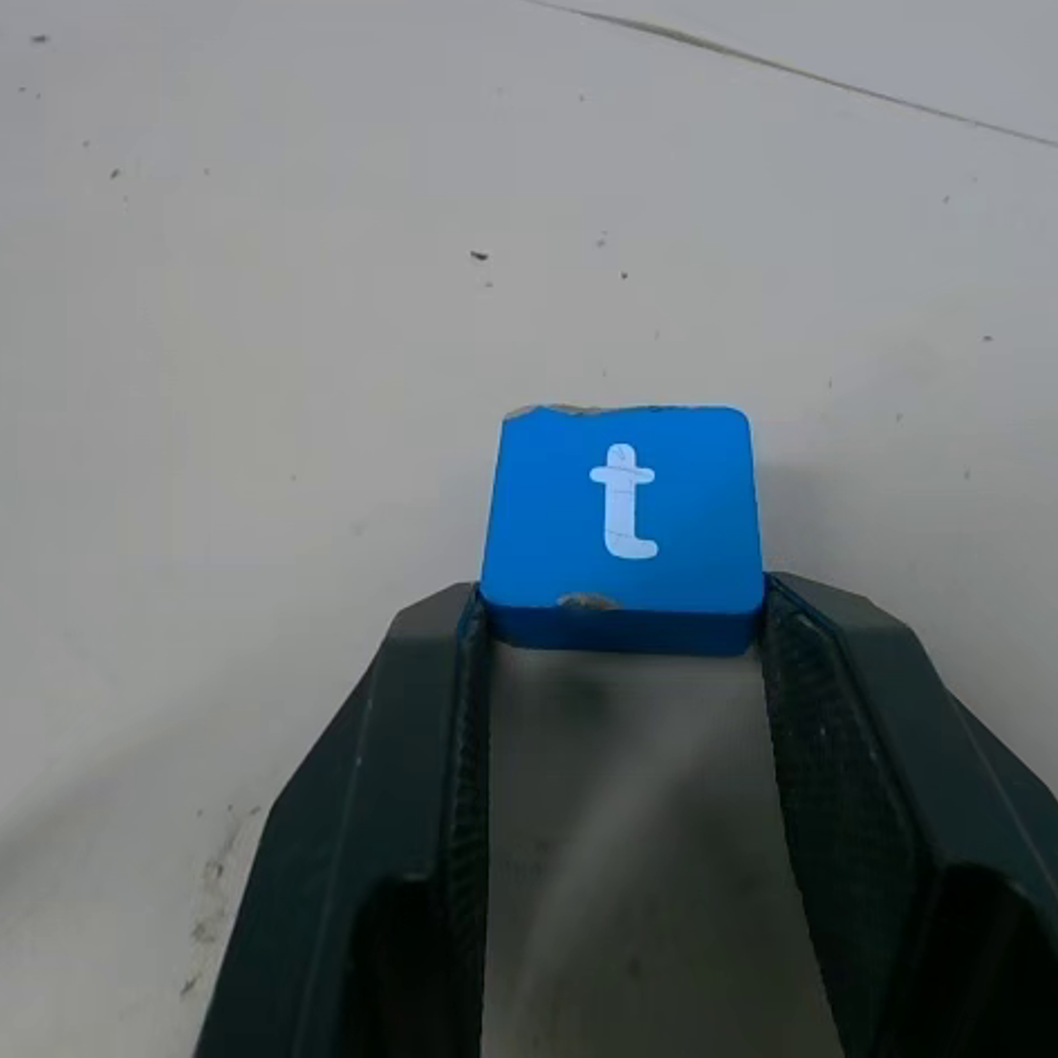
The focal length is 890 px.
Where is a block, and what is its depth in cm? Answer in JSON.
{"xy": [624, 536], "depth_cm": 9.3}
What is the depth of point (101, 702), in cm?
10.4
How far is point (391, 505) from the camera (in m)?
0.117
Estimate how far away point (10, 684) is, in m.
0.106
